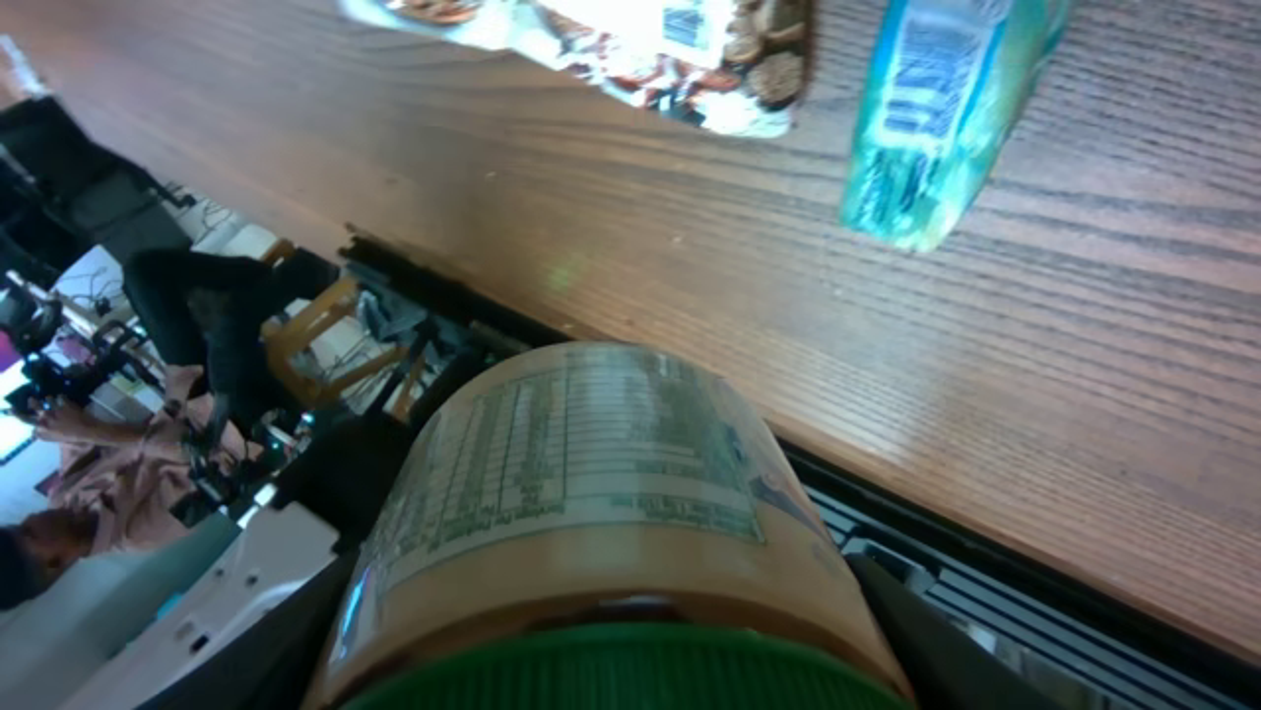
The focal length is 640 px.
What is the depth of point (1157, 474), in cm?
22.9
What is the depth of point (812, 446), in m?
0.340
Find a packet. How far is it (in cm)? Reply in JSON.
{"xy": [960, 56], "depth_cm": 11.9}
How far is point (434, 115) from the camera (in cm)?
31.3
